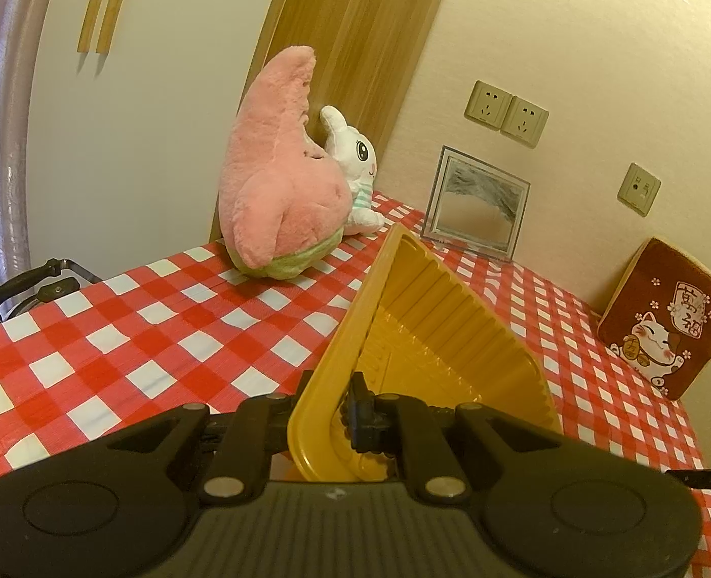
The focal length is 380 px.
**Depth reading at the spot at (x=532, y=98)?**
About 66.7 centimetres

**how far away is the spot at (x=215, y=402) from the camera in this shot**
About 24.2 centimetres

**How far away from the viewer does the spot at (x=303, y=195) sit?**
About 34.1 centimetres

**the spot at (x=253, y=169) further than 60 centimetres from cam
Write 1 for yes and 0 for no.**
0

